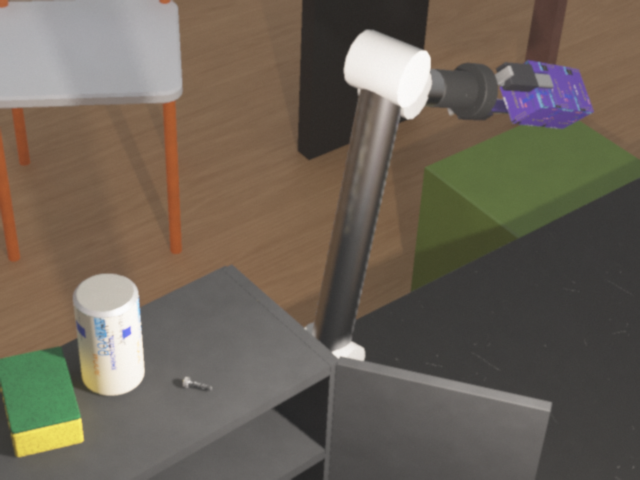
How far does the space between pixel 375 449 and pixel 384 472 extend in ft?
0.13

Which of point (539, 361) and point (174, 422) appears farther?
point (539, 361)

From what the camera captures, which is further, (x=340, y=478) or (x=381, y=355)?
(x=381, y=355)

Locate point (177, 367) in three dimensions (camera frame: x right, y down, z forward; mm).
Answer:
(-156, 140, 1363)

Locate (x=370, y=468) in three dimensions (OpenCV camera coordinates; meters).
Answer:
(0.060, 0.270, 1.471)

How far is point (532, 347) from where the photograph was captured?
1.83 metres

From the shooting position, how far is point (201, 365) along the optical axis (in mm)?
1367

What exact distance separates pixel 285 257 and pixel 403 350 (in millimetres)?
1177

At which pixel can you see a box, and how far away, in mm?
[552,101], 1824 mm

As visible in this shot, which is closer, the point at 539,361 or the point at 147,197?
the point at 539,361

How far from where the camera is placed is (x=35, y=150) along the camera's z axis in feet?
10.71

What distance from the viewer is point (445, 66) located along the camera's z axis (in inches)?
144.18

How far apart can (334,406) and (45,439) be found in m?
0.34

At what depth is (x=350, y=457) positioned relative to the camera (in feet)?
4.82

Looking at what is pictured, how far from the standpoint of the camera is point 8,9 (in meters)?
2.91

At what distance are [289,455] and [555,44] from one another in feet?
6.70

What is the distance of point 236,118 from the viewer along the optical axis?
11.201ft

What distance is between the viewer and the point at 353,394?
140.1 cm
